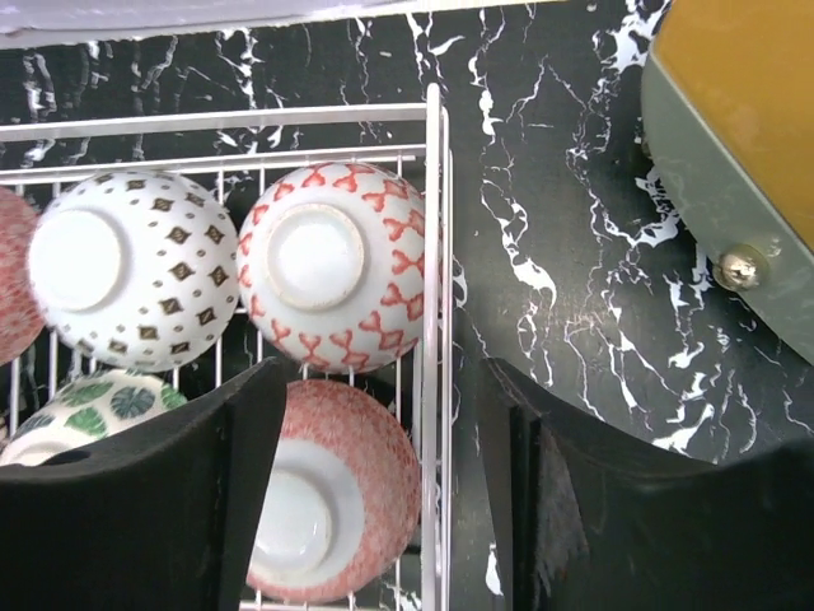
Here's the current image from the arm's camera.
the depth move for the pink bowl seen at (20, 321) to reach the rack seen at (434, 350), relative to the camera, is closer
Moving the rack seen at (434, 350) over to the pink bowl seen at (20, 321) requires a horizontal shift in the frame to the left.
